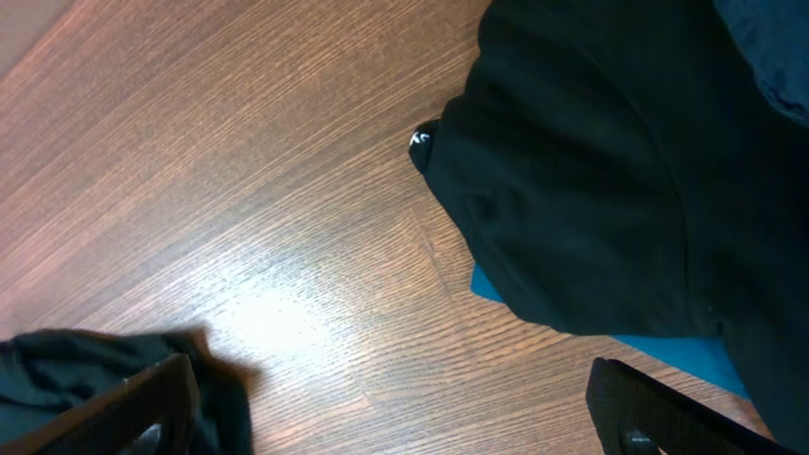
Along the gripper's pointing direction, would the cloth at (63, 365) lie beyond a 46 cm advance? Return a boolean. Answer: false
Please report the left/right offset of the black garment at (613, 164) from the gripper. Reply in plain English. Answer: Probably 9.7 cm right.
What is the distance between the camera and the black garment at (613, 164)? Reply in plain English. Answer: Looks like 18.8 cm.
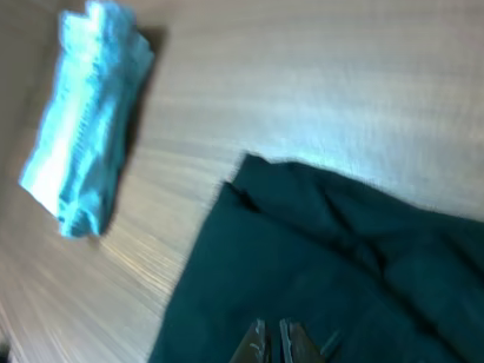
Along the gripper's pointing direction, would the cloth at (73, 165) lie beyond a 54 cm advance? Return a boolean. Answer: false
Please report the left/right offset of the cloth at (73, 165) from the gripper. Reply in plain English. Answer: Probably 25.4 cm left.
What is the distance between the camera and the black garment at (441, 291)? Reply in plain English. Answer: Looks like 20.9 cm.
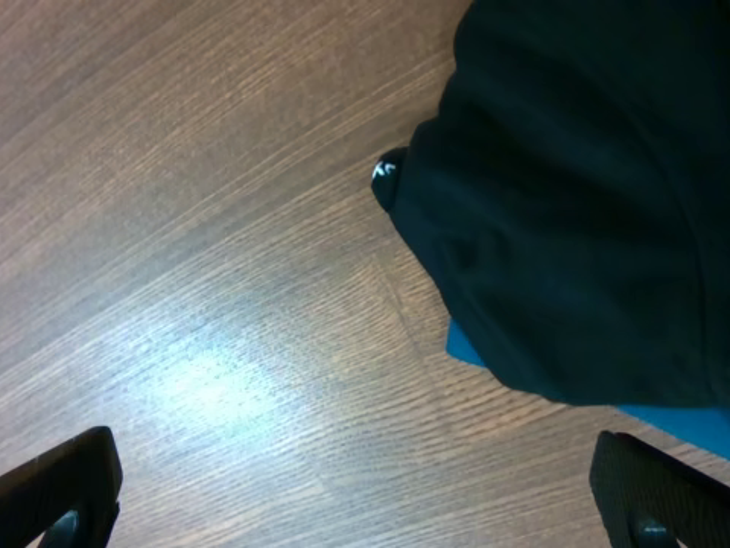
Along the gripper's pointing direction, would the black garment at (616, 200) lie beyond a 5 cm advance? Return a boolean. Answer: true
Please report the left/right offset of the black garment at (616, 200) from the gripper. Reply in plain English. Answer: Probably 9.6 cm right.
